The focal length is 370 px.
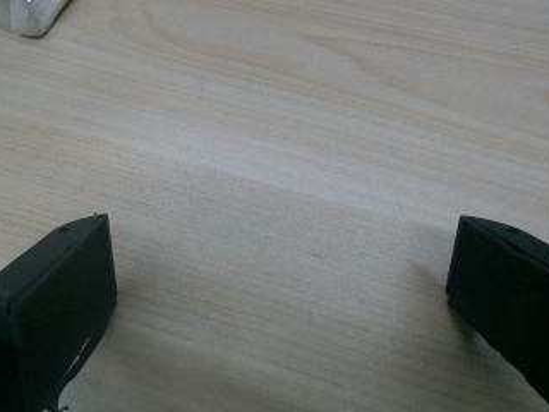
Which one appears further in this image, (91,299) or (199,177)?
(199,177)

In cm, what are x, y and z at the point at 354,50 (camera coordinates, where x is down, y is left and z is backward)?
(-6.0, -3.1, -14.7)

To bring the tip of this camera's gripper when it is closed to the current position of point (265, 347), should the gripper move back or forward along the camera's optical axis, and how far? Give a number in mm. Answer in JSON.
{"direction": "back", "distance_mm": 18}

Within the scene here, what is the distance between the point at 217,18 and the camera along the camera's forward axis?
151 mm

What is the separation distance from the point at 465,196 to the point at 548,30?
95 mm

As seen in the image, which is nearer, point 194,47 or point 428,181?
point 428,181

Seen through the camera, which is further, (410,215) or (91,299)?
(410,215)

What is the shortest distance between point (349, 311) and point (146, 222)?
0.205 feet

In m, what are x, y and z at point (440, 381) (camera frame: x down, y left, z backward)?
(0.043, -0.040, -0.094)

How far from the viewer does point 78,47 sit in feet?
0.46

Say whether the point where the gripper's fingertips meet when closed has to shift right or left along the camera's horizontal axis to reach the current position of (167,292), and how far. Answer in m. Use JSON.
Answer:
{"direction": "left", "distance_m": 0.030}

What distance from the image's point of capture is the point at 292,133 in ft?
0.42

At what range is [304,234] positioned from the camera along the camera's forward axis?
110mm

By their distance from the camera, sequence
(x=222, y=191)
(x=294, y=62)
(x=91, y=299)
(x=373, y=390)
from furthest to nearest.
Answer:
(x=294, y=62) → (x=222, y=191) → (x=373, y=390) → (x=91, y=299)

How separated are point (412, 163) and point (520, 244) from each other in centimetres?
5.2

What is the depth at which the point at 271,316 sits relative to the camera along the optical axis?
0.10 metres

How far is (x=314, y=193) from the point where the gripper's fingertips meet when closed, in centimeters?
1.7

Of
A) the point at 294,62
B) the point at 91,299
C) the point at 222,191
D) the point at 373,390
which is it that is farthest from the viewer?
the point at 294,62

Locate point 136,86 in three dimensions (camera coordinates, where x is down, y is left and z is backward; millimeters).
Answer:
(-43, 50, -132)

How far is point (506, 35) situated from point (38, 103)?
183 millimetres

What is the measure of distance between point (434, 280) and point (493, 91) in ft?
0.26

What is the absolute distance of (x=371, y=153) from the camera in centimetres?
12.5

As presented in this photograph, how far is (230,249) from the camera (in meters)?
0.11

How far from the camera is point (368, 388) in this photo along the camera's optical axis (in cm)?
9.2

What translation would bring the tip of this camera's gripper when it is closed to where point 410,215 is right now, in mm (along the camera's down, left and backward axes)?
(-6, -40, -3)

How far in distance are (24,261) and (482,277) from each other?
0.295 feet

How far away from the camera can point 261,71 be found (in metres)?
0.14
